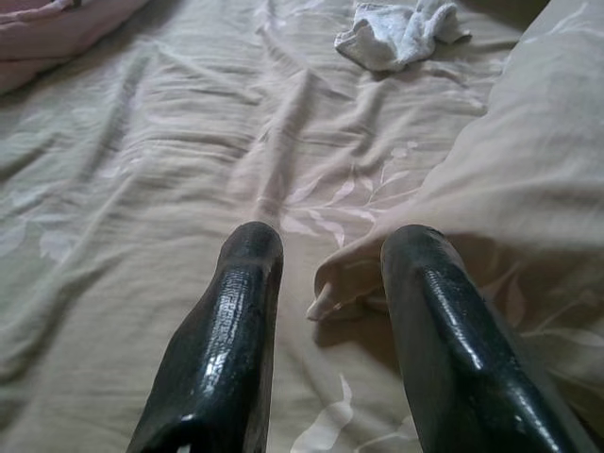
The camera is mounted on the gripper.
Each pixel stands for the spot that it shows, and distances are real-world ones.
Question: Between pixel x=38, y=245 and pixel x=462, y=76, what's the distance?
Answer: Estimated: 0.429 metres.

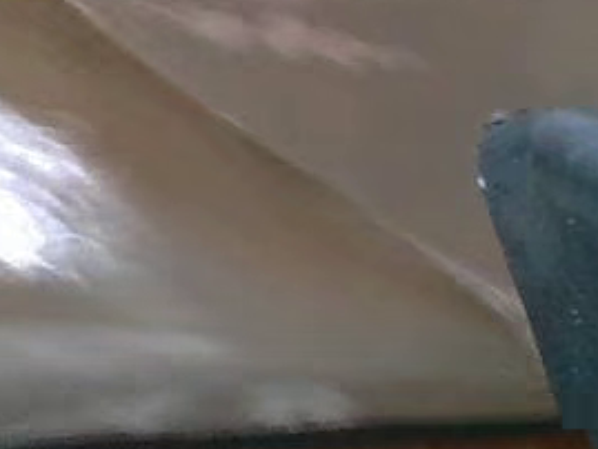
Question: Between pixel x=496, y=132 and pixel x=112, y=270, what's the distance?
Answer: Estimated: 0.128 metres.

